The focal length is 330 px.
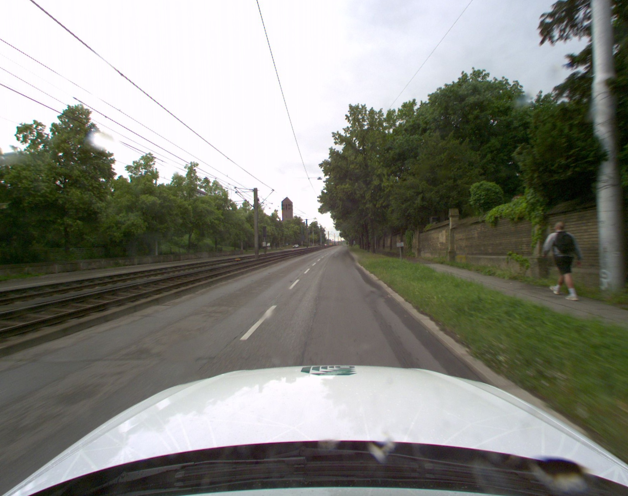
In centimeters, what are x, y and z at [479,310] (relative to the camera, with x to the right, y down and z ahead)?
(281, 105, 551)

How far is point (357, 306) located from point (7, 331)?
21.9ft

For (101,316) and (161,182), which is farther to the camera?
(161,182)

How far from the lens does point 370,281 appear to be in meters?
12.8

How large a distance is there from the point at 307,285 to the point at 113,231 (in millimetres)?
30693

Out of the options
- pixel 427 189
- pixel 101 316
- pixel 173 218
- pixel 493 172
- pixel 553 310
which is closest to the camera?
pixel 553 310

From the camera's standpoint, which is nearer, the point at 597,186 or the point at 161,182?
the point at 597,186

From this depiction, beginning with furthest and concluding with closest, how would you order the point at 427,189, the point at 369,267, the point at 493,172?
the point at 493,172
the point at 427,189
the point at 369,267

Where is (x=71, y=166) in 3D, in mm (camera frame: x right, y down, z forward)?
(-18597, -6220, 25753)

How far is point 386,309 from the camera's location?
290 inches

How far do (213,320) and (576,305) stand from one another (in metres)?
7.37

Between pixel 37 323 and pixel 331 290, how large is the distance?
23.8ft

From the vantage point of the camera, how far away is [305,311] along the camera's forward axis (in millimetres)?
7449

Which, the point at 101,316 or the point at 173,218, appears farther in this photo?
the point at 173,218

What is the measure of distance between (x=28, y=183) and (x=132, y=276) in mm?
12748

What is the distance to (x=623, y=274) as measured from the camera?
681cm

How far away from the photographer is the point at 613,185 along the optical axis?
682 cm

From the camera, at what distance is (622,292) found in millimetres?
6638

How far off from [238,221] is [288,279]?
4466 cm

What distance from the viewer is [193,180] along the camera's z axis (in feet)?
151

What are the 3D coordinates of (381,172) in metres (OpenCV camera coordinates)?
(6.48, -7.16, 31.17)

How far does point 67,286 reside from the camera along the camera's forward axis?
45.1 feet

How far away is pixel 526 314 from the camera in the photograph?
485 cm
